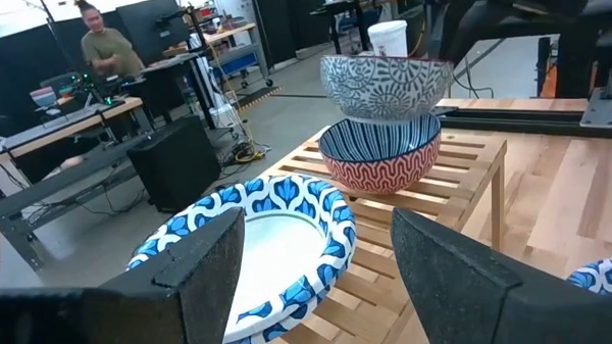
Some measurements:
Question: If I'm the end effector, what's the offset to the wide blue-patterned bowl at (300,227) from my fingertips? Use a full sentence.
Answer: Using the gripper's own axes, the move from the fingertips to the wide blue-patterned bowl at (300,227) is 0 mm left, 99 mm down and 163 mm forward.

